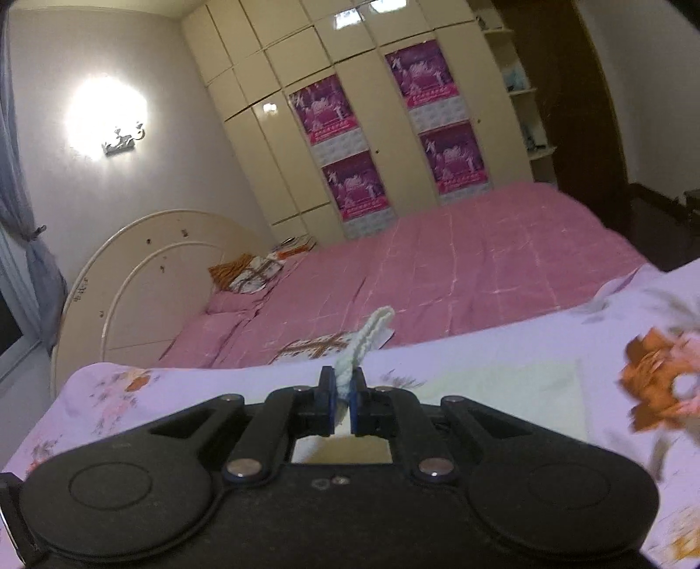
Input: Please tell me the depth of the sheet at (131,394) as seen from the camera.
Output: about 19.2 inches
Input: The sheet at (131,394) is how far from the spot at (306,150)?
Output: about 83.7 inches
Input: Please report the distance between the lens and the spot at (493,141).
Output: about 74.1 inches
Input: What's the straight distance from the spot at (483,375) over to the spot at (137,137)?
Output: about 77.8 inches
